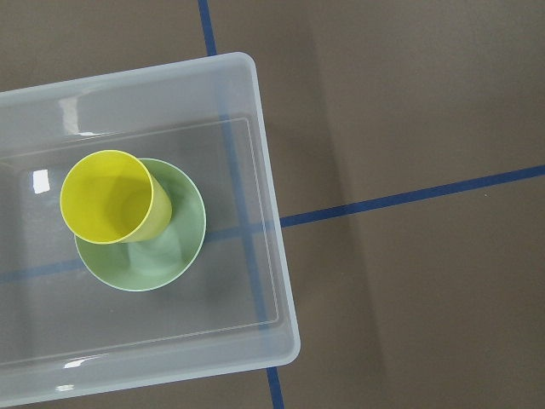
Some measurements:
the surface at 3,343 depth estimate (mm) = 388
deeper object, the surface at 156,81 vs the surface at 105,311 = surface at 105,311
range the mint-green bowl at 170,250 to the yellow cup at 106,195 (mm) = 81
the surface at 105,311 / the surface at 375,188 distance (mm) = 294
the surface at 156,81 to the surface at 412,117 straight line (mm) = 253
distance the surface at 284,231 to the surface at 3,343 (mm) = 299
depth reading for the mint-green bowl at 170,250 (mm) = 395
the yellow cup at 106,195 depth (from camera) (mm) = 374
